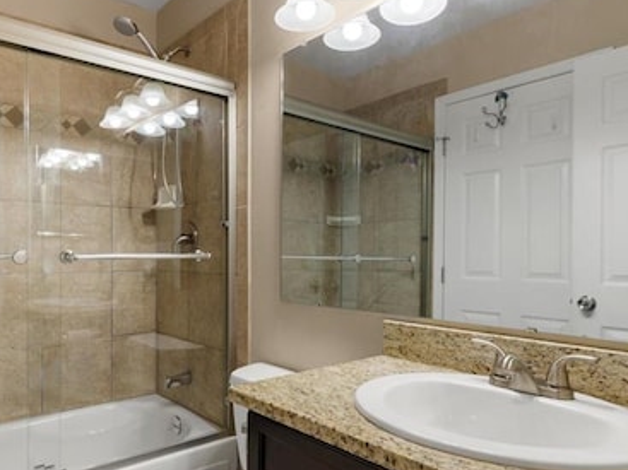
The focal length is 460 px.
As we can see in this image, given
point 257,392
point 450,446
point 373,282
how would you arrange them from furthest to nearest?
point 373,282, point 257,392, point 450,446

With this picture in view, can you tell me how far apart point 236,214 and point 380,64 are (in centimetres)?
90

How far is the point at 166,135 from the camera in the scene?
2.18 meters

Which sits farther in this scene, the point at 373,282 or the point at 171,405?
the point at 171,405

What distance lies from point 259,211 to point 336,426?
4.26 ft

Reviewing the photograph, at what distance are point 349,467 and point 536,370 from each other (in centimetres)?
56

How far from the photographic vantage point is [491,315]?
4.13ft

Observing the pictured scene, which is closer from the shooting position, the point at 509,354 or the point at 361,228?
the point at 509,354

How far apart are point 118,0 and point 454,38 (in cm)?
196

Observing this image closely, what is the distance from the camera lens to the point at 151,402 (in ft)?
7.06

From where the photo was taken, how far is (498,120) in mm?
1269

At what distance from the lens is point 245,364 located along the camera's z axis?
2.04 metres

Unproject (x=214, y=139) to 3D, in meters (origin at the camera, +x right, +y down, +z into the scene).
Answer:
(-0.48, -0.45, 2.17)

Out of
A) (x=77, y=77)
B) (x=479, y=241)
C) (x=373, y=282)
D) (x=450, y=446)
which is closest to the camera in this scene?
(x=450, y=446)

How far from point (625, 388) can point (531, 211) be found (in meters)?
0.42

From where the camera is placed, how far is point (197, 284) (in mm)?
2200

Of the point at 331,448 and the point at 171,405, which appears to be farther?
the point at 171,405

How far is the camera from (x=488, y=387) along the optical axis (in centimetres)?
107

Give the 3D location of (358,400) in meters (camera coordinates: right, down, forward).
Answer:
(0.08, 0.33, 0.91)

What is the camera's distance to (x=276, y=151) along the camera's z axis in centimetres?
192

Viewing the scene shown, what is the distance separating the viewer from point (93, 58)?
5.86 ft

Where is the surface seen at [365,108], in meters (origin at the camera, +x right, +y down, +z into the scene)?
(0.16, -0.41, 1.59)

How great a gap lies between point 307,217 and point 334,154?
0.26 meters
